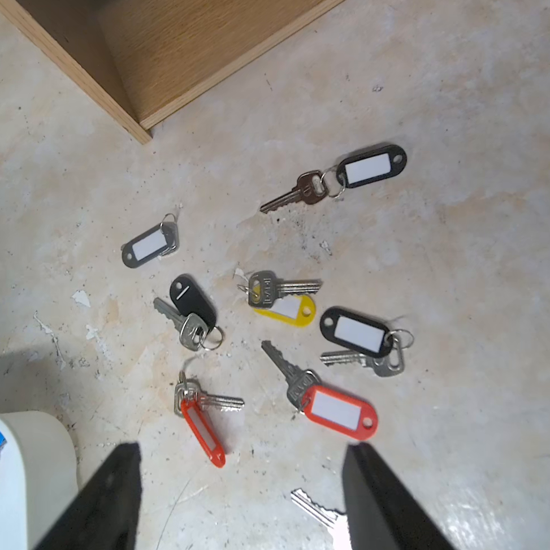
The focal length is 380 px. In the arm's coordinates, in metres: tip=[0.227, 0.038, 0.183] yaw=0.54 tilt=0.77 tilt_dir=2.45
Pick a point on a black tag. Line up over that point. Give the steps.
Black tag: at (185, 292)
Where the gripper would land: (312, 396)
Offset right in the picture ≈ -0.095 m
Offset up in the picture ≈ 0.069 m
Picture right, in the arm's axes = (cos(yaw), sin(yaw)) = (cos(0.54), sin(0.54)) = (0.858, 0.514)
Picture up, in the arm's axes = (-sin(yaw), cos(yaw)) = (-0.514, 0.858)
Move = offset right * picture right + offset up * picture up = -0.095 * (0.858, 0.514) + 0.069 * (-0.514, 0.858) = (-0.117, 0.010) m
New position = tip + move = (0.227, 0.038) + (-0.117, 0.010) = (0.110, 0.048) m
Distance to move = sqrt((-0.117)^2 + 0.010^2) = 0.117 m
Lined up to begin with (within 0.02 m)? 0.117 >= 0.02, so no
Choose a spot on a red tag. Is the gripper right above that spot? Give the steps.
Red tag: at (347, 415)
Where the gripper would land: (312, 396)
Offset right in the picture ≈ 0.021 m
Offset up in the picture ≈ -0.010 m
Picture right, in the arm's axes = (cos(yaw), sin(yaw)) = (cos(0.54), sin(0.54)) = (0.858, 0.514)
Picture up, in the arm's axes = (-sin(yaw), cos(yaw)) = (-0.514, 0.858)
Move = offset right * picture right + offset up * picture up = 0.021 * (0.858, 0.514) + (-0.010) * (-0.514, 0.858) = (0.023, 0.002) m
New position = tip + move = (0.227, 0.038) + (0.023, 0.002) = (0.250, 0.040) m
Distance to move = sqrt(0.023^2 + 0.002^2) = 0.023 m
Lined up (within 0.02 m)? 0.023 >= 0.02, so no
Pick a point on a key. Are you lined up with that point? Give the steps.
Key: at (310, 191)
Where the gripper would land: (312, 396)
Offset right in the picture ≈ 0.004 m
Offset up in the picture ≈ 0.137 m
Picture right, in the arm's axes = (cos(yaw), sin(yaw)) = (cos(0.54), sin(0.54)) = (0.858, 0.514)
Picture up, in the arm's axes = (-sin(yaw), cos(yaw)) = (-0.514, 0.858)
Move = offset right * picture right + offset up * picture up = 0.004 * (0.858, 0.514) + 0.137 * (-0.514, 0.858) = (-0.067, 0.120) m
New position = tip + move = (0.227, 0.038) + (-0.067, 0.120) = (0.160, 0.158) m
Distance to move = sqrt((-0.067)^2 + 0.120^2) = 0.137 m
Lined up (within 0.02 m)? 0.137 >= 0.02, so no
